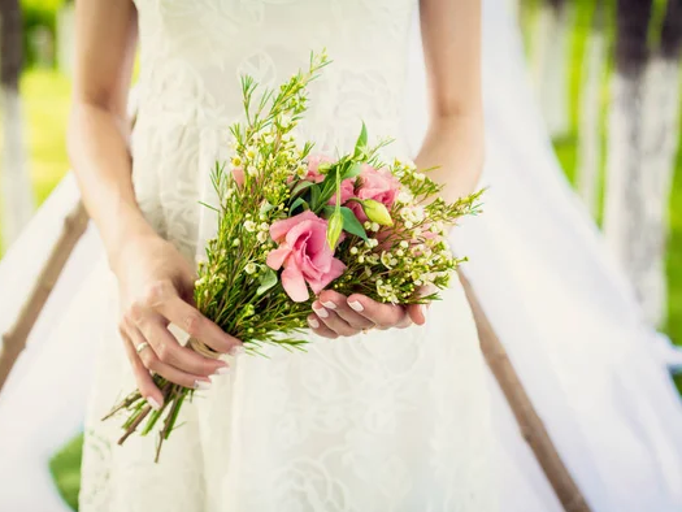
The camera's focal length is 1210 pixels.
Estimate the camera's range to the wedding bouquet seen at (305, 233). Give it in millimeters. Just the number. 1027
Less than 1700 mm between the lens and the pink flower seen at (303, 255)? Return a boolean. true
How far does the camera sit from the spot at (386, 31)? Give it in millimeters. Just the number. 1250
